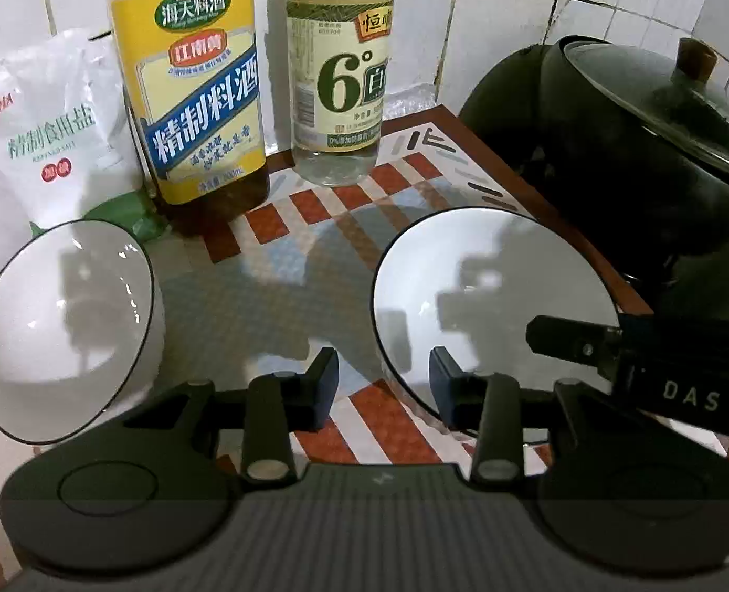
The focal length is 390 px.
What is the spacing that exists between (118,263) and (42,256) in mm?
53

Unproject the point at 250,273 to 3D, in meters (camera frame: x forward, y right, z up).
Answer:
(0.233, -0.070, 0.013)

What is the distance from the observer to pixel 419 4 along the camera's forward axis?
251 mm

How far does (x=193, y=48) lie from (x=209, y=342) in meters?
0.15

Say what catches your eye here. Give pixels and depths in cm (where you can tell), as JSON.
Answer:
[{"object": "dark bar", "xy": [665, 361], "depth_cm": 9.9}, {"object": "black lidded wok", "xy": [654, 151], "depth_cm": 20.7}, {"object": "salt bag", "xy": [45, 136]}, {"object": "cooking-wine bottle", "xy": [192, 99], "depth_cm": 17.0}, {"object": "smaller bowl", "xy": [61, 325], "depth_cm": 17.4}, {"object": "vinegar bottle", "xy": [339, 78], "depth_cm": 20.4}]

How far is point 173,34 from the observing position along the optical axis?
13.7 cm

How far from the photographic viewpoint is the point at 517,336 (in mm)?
201

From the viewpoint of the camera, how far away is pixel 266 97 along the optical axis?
247 mm

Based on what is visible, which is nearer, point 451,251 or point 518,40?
point 451,251

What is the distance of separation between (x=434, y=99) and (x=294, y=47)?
196 millimetres

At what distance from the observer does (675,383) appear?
94mm

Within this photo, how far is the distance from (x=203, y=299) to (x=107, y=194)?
89mm

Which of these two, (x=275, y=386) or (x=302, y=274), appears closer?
(x=275, y=386)

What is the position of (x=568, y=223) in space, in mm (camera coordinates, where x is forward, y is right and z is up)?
(280, 164, 56)

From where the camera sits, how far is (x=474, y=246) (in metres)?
0.20

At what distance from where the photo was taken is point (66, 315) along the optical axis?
0.17 meters

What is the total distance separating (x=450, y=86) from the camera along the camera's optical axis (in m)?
0.34

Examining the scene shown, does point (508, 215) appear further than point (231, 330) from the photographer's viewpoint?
No
